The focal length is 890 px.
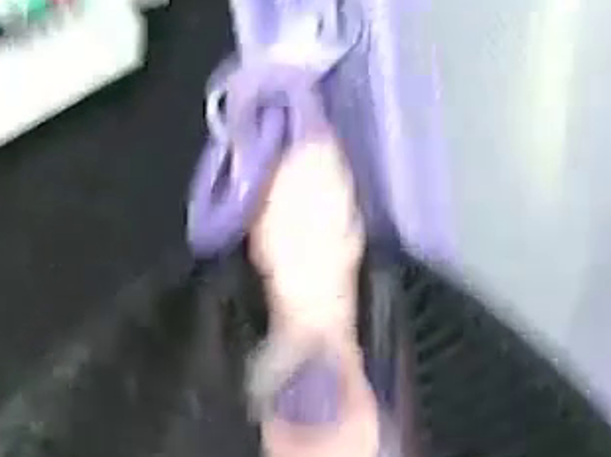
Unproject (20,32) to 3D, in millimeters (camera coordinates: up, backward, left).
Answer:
(51, -233, 74)

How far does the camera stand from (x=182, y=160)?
0.259 metres

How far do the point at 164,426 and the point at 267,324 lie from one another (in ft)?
0.102

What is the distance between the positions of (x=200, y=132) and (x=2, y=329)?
76 mm

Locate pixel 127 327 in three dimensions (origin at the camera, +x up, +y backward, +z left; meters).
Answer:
(-0.011, -0.103, 0.020)

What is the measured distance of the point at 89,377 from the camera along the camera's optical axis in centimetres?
9.5

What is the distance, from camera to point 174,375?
0.317 ft

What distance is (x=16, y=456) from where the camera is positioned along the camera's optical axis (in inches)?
3.41

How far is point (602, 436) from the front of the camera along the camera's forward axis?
0.290 ft

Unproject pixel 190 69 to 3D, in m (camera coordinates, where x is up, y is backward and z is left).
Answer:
(0.046, -0.256, 0.033)

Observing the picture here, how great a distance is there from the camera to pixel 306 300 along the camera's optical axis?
4.58 inches

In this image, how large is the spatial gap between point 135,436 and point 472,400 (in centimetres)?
3.4

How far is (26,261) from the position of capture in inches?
10.09

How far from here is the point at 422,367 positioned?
0.328ft

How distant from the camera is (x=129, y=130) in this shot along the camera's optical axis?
25.6 centimetres

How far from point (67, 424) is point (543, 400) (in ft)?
0.155
